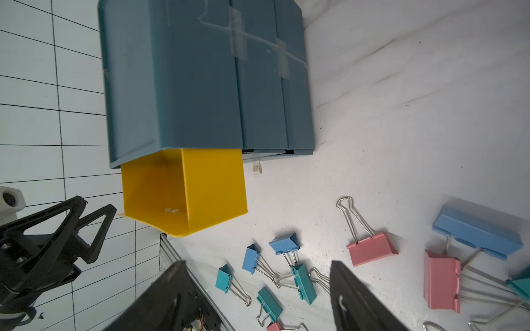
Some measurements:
If the blue clip at pixel (284, 244) and the pink binder clip at pixel (376, 247) swapped places, which one would move leftward in the picture, the pink binder clip at pixel (376, 247) or the blue clip at pixel (284, 244)?
The pink binder clip
If the pink binder clip at pixel (376, 247) started tipping sideways toward the blue clip at pixel (284, 244), which side of the pink binder clip at pixel (376, 247), right or left as the camera sees it, would need a brace?
Left
